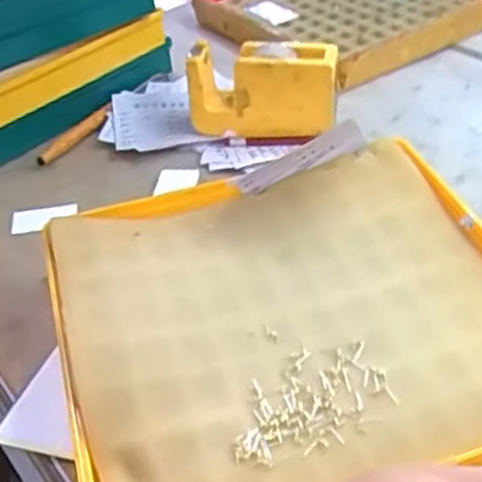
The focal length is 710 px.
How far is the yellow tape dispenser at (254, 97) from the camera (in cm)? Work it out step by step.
Edge pixels: (188, 88), (336, 92)
Physical span: about 13.4 cm
Span in the image = sqrt((336 - 188)^2 + (92 - 88)^2) = 148 px
Distance = focal length * physical span / span in the image = 710 * 13.4 / 148 = 64.3 cm
